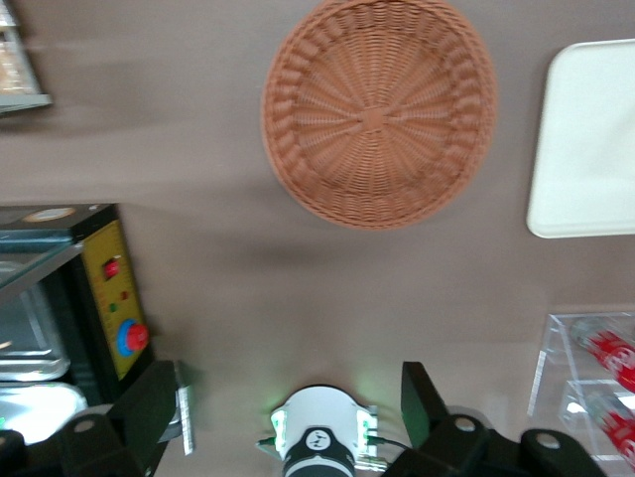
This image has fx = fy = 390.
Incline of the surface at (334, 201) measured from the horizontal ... 58 deg
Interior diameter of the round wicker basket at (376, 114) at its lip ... 27.6 cm
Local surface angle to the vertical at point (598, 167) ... 90 deg
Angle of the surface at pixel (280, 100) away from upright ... 32 deg
